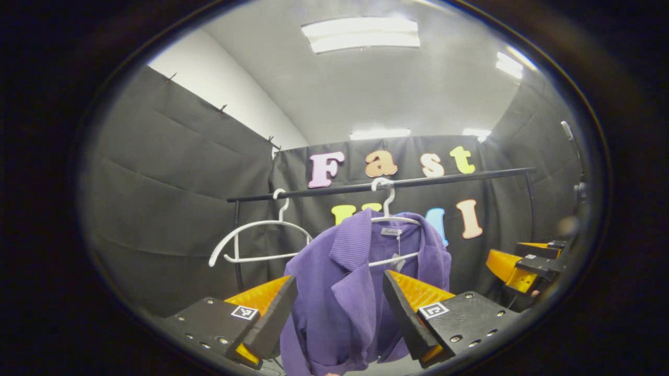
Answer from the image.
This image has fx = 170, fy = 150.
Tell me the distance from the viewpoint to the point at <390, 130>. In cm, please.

The camera is 281.9 centimetres from the point at <390, 130>.

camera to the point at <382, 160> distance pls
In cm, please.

Roughly 117.9 centimetres from the viewpoint.

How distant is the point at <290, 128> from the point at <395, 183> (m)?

Estimated: 2.605 metres.

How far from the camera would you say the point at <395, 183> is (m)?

Somewhere near 0.341 metres.

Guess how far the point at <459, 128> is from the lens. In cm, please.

220.6 centimetres from the camera.

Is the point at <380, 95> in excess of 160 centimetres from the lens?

yes

